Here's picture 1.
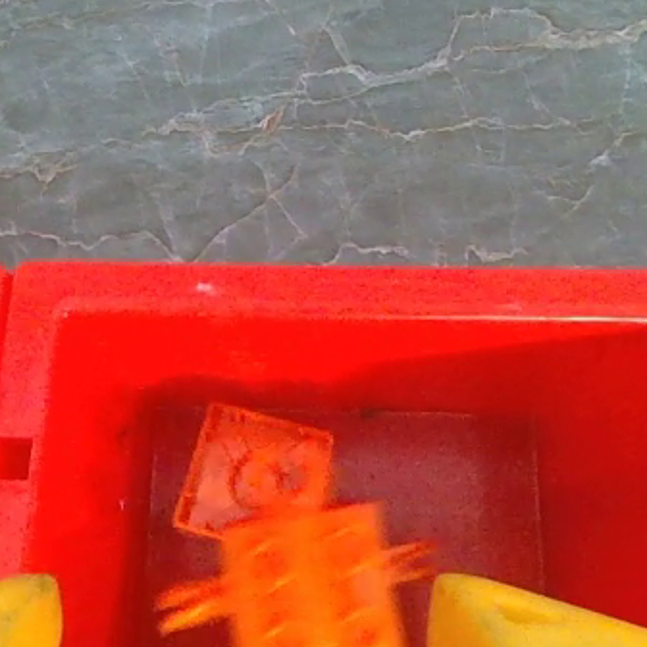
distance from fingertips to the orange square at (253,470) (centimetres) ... 8.2
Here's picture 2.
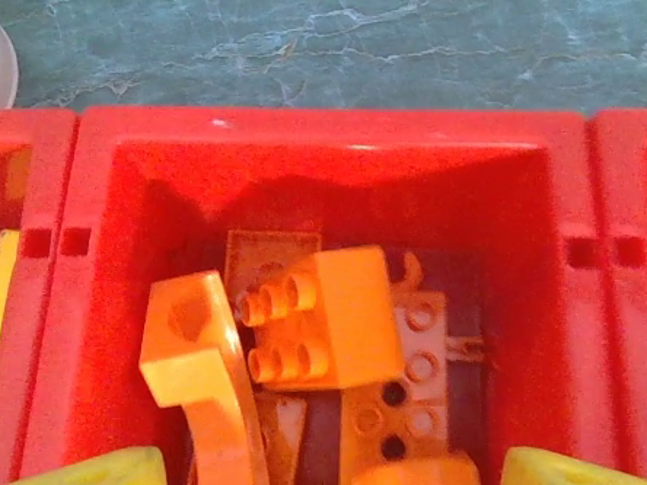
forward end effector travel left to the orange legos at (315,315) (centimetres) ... 6.6
